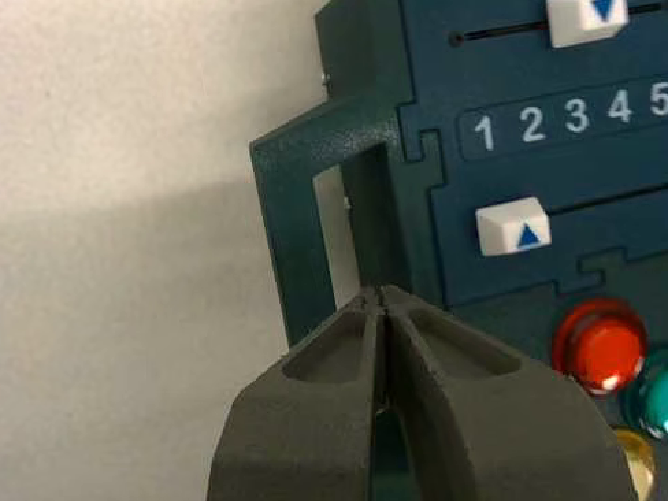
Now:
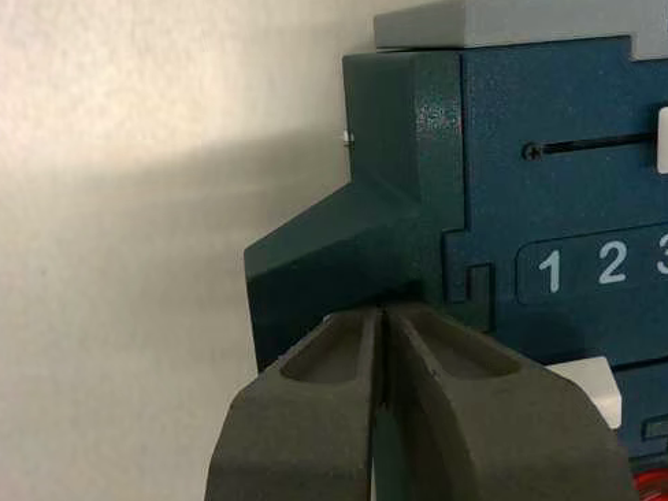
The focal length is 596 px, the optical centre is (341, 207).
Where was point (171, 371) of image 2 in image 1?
[168, 184]
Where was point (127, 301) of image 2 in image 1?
[125, 116]
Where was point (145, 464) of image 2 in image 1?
[149, 279]
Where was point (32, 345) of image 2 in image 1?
[41, 159]
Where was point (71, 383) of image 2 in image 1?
[78, 197]
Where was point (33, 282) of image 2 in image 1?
[41, 98]
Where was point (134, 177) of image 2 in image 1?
out of view
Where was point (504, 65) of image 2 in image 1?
moved
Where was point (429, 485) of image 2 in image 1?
on the gripper
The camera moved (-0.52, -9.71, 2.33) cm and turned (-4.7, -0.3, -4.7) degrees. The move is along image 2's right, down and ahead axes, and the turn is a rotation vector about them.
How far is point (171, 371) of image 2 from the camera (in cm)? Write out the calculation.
Match in image 1: (168, 184)
Lens distortion: small
With the camera's turn undone = (168, 184) rotated by (4.7, 0.3, 4.7) degrees = (175, 121)
Disparity in y = 121 - 371 = -250 px
Pixels from centre = 121 - 207 = -86 px
Depth = (focal length * move down - pixels from centre * move ahead) / disparity = (596 * (-9.71) - (-86) * 2.33) / (-250) = (-5787.16 - (-200.38)) / (-250) = -5586.78 / (-250) = 22.3 cm
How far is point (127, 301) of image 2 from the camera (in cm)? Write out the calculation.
Match in image 1: (125, 116)
Lens distortion: small
With the camera's turn undone = (125, 116) rotated by (4.7, 0.3, 4.7) degrees = (135, 48)
Disparity in y = 48 - 301 = -253 px
Pixels from centre = 48 - 207 = -159 px
Depth = (focal length * move down - pixels from centre * move ahead) / disparity = (596 * (-9.71) - (-159) * 2.33) / (-253) = (-5787.16 - (-370.47)) / (-253) = -5416.69 / (-253) = 21.4 cm
